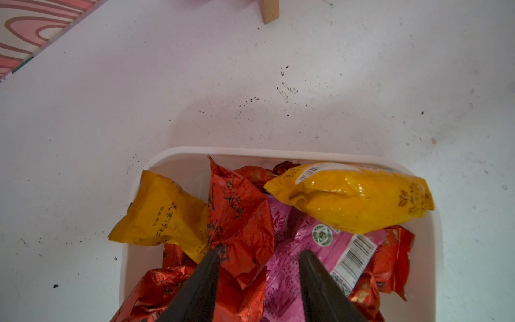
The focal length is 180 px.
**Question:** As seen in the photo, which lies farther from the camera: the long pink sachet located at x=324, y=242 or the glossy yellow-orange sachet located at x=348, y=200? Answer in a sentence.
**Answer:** The long pink sachet is farther.

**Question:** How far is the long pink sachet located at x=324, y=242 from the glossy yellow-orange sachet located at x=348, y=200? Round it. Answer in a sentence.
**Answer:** It's about 4 cm.

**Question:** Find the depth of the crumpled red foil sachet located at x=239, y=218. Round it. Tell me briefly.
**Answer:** About 12 cm from the camera.

